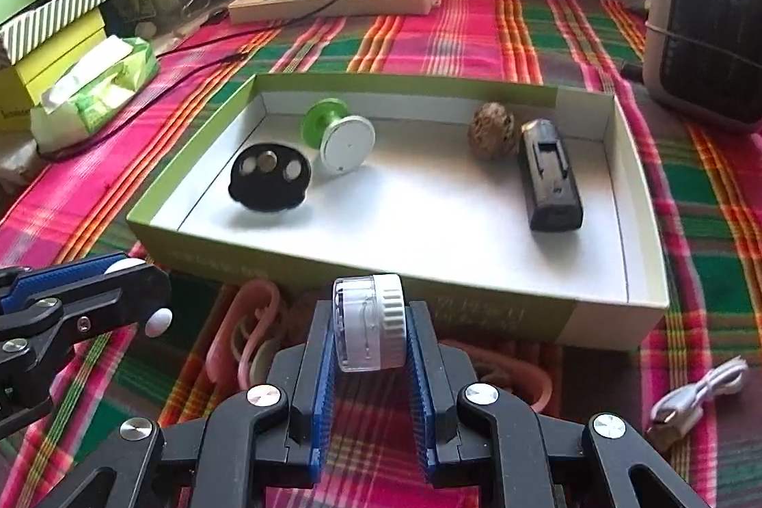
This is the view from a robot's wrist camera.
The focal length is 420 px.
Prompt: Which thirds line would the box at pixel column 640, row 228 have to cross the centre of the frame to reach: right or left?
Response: Left

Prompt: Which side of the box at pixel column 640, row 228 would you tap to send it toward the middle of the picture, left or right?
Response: Right

